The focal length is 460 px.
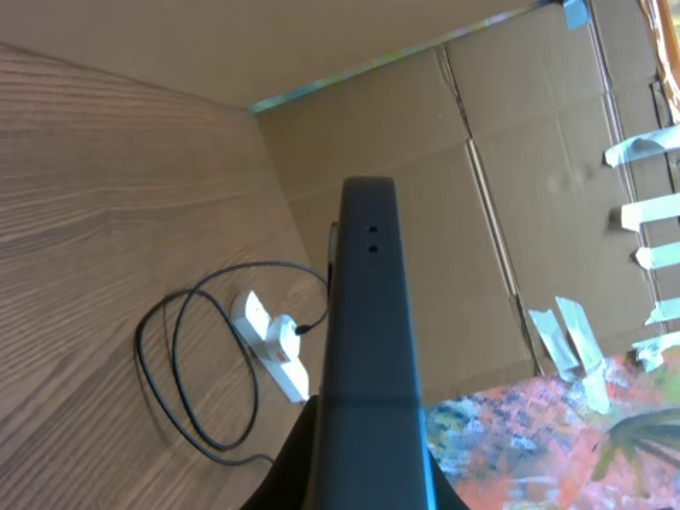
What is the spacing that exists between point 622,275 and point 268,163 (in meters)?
0.86

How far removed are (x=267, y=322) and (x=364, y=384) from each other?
2.033ft

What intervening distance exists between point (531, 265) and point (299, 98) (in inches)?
26.03

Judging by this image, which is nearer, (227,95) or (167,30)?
(167,30)

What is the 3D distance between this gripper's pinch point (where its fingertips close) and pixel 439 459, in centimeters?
125.4

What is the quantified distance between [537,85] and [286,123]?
56.0 cm

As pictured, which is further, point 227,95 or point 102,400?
point 227,95

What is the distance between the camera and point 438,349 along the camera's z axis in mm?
1132

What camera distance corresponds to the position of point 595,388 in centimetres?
111.5

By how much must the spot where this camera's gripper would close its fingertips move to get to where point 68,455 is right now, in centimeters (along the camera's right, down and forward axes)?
(-19.6, 10.9, 23.8)

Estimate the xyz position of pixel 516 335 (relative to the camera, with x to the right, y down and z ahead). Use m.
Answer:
(0.430, 0.195, 1.101)

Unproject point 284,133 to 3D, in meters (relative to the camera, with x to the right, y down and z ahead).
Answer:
(-0.127, -0.279, 1.069)

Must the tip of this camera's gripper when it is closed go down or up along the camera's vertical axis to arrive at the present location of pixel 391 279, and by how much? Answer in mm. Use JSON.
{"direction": "up", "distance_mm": 29}

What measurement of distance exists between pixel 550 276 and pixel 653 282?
0.24 meters

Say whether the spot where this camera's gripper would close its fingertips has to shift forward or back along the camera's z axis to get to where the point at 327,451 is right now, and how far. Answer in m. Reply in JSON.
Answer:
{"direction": "back", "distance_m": 0.031}

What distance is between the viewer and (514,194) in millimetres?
1029

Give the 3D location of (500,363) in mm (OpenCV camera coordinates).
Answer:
(400, 269, 1122)

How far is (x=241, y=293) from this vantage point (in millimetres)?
668

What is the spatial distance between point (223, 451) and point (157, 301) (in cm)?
18.2

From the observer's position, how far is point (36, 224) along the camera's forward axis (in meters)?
0.37

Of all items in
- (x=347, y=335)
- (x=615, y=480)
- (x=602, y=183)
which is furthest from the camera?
(x=615, y=480)

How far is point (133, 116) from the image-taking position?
22.00 inches

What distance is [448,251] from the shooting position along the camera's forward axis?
1076 millimetres

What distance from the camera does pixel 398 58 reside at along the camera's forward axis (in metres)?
1.00

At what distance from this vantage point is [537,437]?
45.81 inches

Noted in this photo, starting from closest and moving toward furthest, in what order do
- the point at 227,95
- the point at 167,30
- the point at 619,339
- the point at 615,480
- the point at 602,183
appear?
the point at 167,30, the point at 227,95, the point at 602,183, the point at 619,339, the point at 615,480
